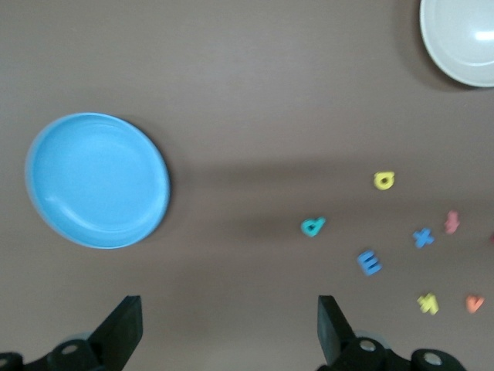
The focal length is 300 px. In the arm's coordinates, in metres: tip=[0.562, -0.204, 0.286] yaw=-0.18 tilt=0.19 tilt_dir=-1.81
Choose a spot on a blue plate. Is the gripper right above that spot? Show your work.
Blue plate: at (99, 178)
Where the gripper would land: (244, 177)
Offset right in the image: about -0.214 m
Offset up in the image: about 0.003 m
Image right, in the arm's axes = (cos(yaw), sin(yaw)) = (cos(-0.18), sin(-0.18)) = (0.984, -0.179)
Image up, in the arm's axes = (-sin(yaw), cos(yaw)) = (0.179, 0.984)
Move = offset right * image right + offset up * image up = -0.214 * (0.984, -0.179) + 0.003 * (0.179, 0.984) = (-0.210, 0.041) m
Goal = tip + move = (0.562, -0.204) + (-0.210, 0.041) = (0.352, -0.163) m
Distance to move = sqrt((-0.210)^2 + 0.041^2) = 0.214 m
Lined up (within 0.02 m)? 0.214 >= 0.02, so no
